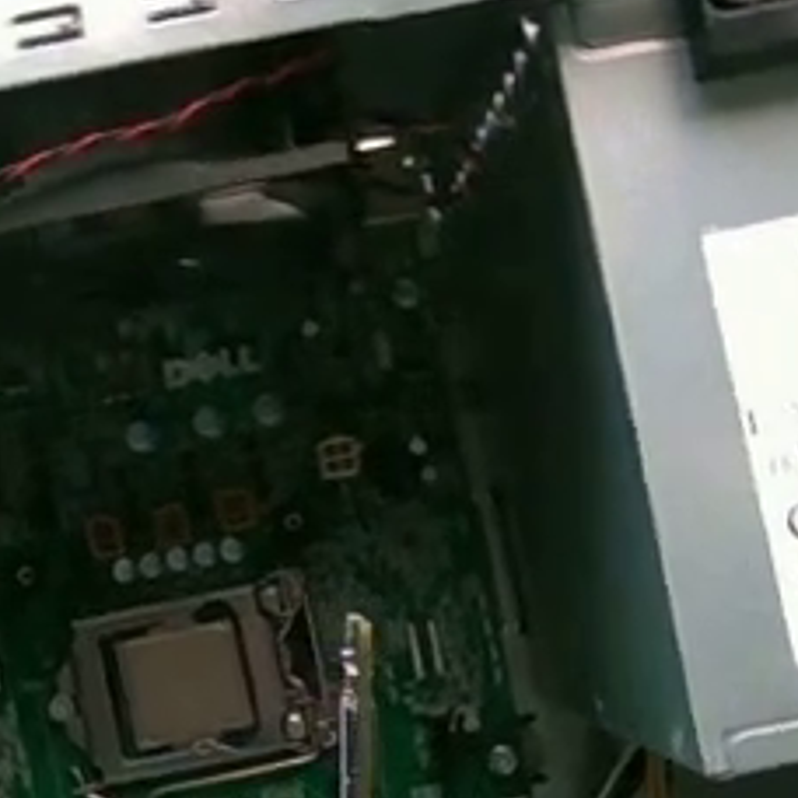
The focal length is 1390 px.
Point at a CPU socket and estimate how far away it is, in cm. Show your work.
Pixel: (201, 680)
Edge pixels: (77, 710), (312, 657)
Apparent span = √((312 - 77)² + (710 - 657)²) = 241 px
Real span ≈ 6.6 cm
Distance = focal length × real span / apparent span = 1390 × 6.6 / 241 = 38.1 cm
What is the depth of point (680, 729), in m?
0.25
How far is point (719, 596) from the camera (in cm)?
24.2
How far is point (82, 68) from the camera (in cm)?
22.7
